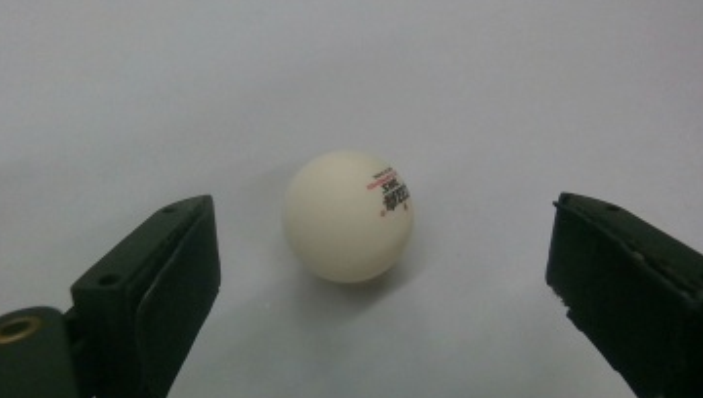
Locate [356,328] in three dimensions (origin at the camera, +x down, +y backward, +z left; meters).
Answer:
(0.041, -0.134, -0.001)

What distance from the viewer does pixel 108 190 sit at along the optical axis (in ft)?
0.485

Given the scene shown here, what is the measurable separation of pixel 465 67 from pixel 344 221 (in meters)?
0.120

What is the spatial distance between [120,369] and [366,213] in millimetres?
66

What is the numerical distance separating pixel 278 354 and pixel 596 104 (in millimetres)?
175

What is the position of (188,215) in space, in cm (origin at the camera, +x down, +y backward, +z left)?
(0.3, -8.7, 3.4)

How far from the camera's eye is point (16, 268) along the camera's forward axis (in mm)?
132

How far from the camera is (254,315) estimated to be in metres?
0.133

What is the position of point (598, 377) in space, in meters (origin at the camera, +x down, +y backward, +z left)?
(0.056, -0.135, -0.077)

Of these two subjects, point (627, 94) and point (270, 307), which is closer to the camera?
point (270, 307)

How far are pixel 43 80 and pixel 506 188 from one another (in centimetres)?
19.1

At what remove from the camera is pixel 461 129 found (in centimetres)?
17.8

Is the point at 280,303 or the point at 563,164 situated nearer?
the point at 280,303

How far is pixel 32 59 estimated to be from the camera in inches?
6.78

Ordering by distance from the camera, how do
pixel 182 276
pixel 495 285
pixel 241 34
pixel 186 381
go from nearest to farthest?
pixel 182 276 → pixel 186 381 → pixel 495 285 → pixel 241 34

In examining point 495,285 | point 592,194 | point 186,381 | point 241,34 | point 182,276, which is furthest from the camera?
point 241,34

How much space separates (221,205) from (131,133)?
4.8 cm

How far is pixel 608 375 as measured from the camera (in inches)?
5.33

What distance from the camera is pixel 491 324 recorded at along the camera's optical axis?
13.9 centimetres

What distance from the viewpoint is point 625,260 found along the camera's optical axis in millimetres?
63

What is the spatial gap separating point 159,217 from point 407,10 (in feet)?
0.571

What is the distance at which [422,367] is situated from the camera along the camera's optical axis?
5.14 inches

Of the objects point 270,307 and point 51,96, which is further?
point 51,96
